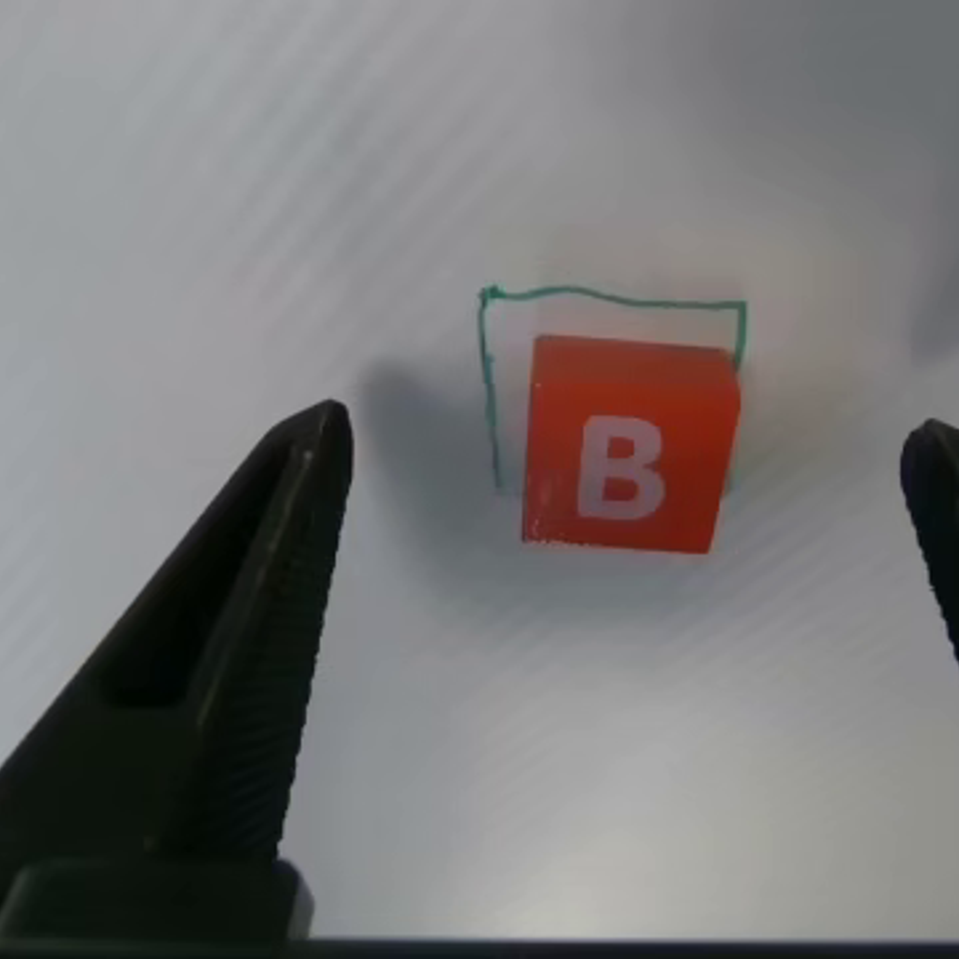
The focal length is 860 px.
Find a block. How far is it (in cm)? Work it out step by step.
Location: (632, 400)
Edges: (622, 548), (639, 341)
Span in the image = √((639 − 622)² + (548 − 341)²) = 208 px
Physical span ≈ 3.2 cm
Depth = focal length × physical span / span in the image = 860 × 3.2 / 208 = 13.2 cm
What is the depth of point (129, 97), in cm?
11.5
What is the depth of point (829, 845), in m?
0.201
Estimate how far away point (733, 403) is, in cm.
12.4
